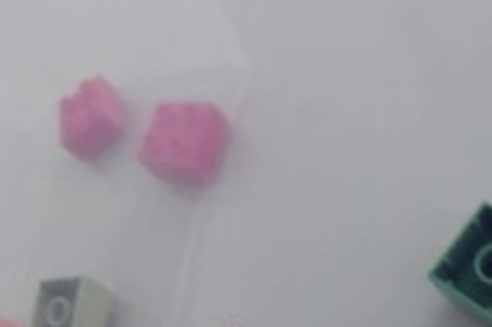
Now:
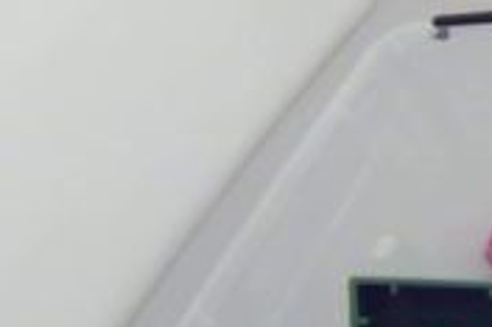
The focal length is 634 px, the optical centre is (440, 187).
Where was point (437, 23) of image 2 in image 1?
out of view
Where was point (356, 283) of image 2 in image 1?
moved
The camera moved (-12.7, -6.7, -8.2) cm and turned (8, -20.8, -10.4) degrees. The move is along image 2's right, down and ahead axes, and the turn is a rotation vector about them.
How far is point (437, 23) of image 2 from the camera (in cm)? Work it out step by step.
In image 1: out of view, so can't triangulate
Estimated depth ~ 36.1 cm
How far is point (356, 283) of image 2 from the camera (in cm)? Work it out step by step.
In image 1: it moved, so can't triangulate
Estimated depth ~ 10.3 cm
